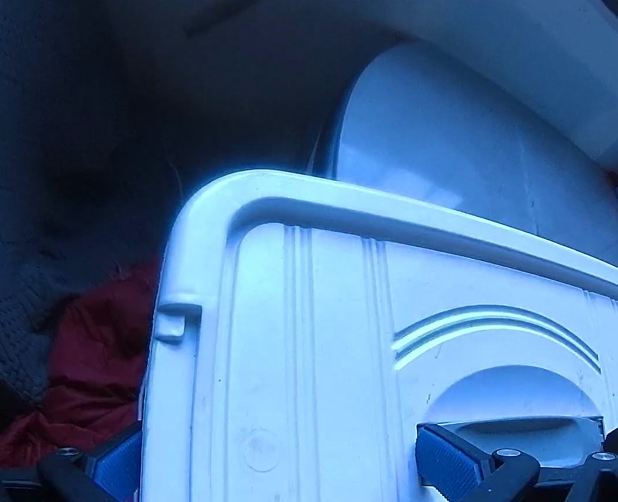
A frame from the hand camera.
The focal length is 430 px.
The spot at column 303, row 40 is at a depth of fifty-six centimetres.
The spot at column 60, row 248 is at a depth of forty-six centimetres.
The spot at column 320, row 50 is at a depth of fifty-seven centimetres.
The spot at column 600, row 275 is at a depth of twenty-one centimetres.
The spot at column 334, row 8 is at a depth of fifty-three centimetres.
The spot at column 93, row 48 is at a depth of forty-six centimetres.
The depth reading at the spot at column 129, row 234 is fifty-four centimetres.
